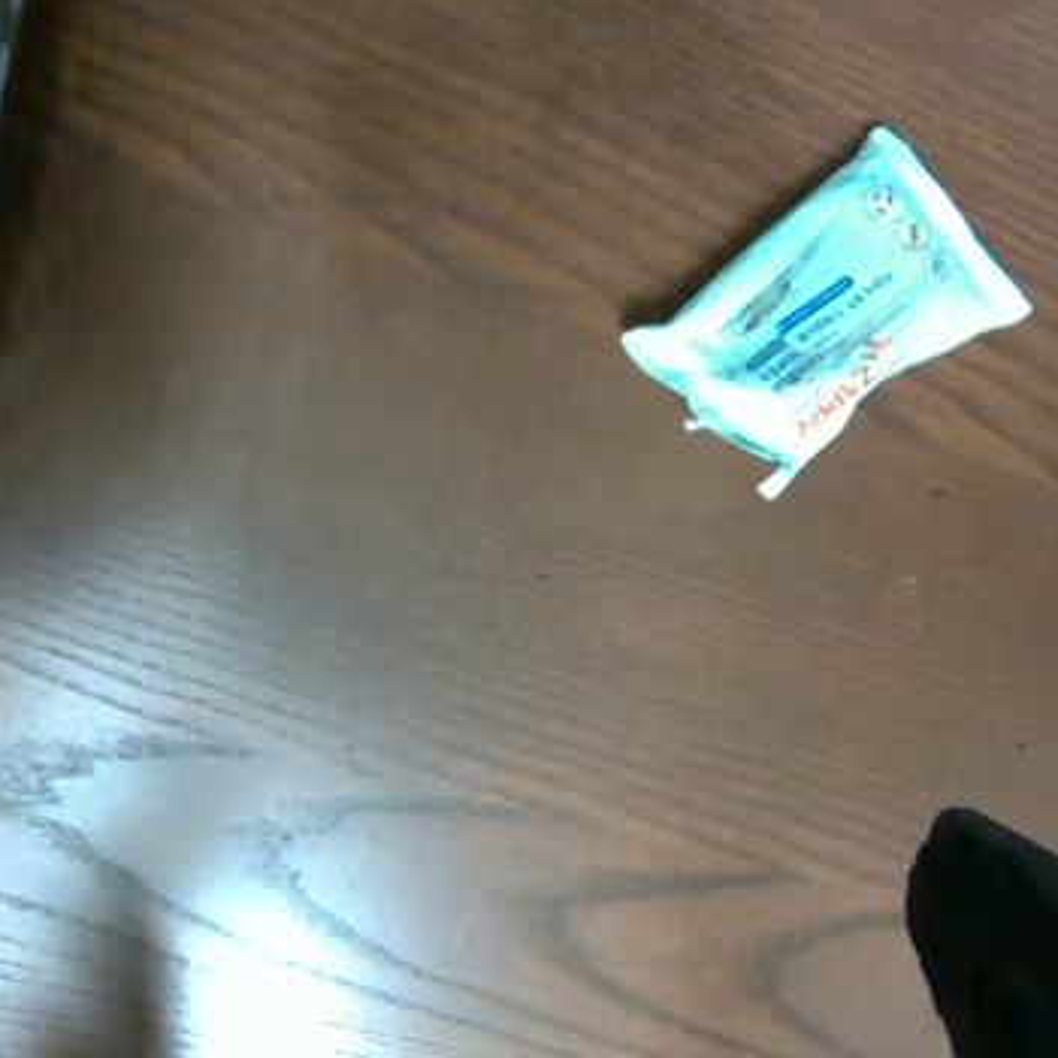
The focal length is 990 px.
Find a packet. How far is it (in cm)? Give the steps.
Location: (866, 285)
Edge pixels: (701, 427), (960, 214)
Size in pixels = sqrt((960 - 701)^2 + (427 - 214)^2) = 335 px
Real size: about 11.9 cm
Distance = focal length * real size / size in pixels = 990 * 11.9 / 335 = 35.2 cm
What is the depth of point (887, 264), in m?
0.342
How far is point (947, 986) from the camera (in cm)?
9.0
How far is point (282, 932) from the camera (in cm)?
36.4
